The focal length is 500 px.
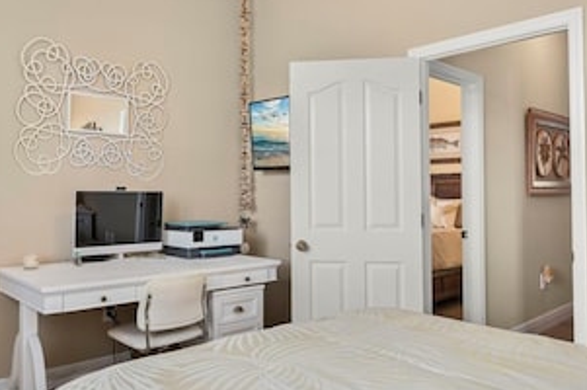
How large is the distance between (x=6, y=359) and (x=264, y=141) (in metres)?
2.19

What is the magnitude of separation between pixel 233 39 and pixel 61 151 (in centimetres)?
164

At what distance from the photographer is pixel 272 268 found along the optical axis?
3.18 meters

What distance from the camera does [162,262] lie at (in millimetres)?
2962

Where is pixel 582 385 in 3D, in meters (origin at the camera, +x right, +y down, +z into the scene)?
(0.63, 0.42, 1.22)

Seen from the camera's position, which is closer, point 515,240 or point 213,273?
point 213,273

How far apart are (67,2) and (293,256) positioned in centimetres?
207

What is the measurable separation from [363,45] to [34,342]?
254 centimetres

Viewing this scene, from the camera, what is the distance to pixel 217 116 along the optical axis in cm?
370

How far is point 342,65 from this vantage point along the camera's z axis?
299 centimetres

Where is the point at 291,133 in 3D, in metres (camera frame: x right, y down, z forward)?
(-0.04, -0.39, 3.13)

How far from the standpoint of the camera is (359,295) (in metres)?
2.98

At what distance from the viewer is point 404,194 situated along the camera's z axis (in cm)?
292

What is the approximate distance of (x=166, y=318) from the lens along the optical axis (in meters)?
2.44

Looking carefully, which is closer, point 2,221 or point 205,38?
point 2,221

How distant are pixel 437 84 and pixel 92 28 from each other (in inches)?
130

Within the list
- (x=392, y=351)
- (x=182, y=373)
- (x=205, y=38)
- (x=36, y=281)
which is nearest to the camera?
(x=182, y=373)

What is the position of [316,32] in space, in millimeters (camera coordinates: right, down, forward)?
(134, -1129, 3477)

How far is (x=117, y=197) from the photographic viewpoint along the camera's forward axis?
2.95m

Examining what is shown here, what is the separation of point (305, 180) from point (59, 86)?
1.59 m

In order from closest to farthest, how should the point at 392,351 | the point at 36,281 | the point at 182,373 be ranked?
the point at 182,373
the point at 392,351
the point at 36,281

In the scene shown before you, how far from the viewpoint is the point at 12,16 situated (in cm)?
261
